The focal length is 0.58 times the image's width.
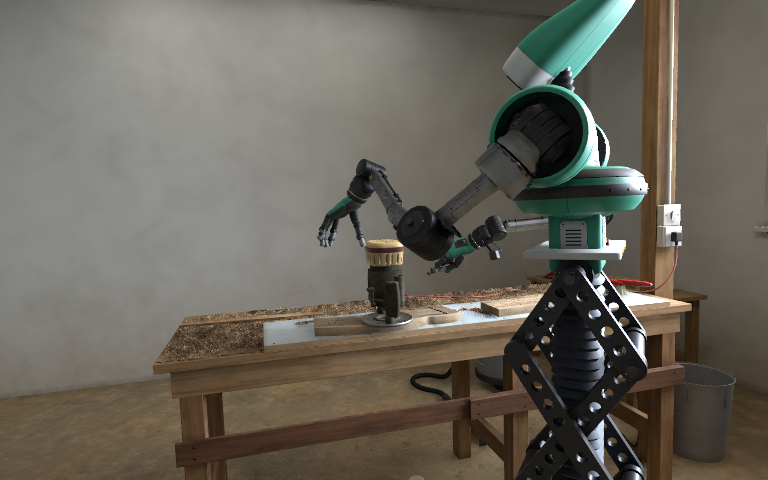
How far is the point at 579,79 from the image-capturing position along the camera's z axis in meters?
3.911

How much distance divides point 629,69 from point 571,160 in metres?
3.209

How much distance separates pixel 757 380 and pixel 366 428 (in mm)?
2600

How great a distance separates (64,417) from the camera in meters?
2.641

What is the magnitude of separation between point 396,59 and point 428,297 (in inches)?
86.90

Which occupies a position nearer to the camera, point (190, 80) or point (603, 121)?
point (190, 80)

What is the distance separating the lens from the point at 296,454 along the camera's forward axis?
2.168m

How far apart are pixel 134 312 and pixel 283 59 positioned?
6.760 ft

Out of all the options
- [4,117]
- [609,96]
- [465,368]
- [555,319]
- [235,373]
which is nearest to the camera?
[555,319]

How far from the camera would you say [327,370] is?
140.2cm

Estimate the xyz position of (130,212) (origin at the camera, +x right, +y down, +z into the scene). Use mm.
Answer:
(-1718, -186, 3067)

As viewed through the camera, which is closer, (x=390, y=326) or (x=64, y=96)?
(x=390, y=326)

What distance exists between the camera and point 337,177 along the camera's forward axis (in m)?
3.420

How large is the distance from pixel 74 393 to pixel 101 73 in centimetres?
211.3

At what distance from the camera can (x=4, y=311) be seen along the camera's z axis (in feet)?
9.564

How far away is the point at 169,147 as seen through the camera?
10.176ft

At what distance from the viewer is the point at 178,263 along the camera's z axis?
3169 mm

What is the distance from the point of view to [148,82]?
304.0 centimetres

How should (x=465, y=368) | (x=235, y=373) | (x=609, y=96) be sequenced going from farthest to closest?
1. (x=609, y=96)
2. (x=465, y=368)
3. (x=235, y=373)

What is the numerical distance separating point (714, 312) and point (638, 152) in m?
1.259

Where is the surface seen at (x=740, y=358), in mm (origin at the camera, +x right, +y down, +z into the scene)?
(2185, 726, 2773)

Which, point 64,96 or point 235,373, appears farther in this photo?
point 64,96

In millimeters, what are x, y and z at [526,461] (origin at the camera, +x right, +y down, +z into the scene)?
(368, 572, 1169)
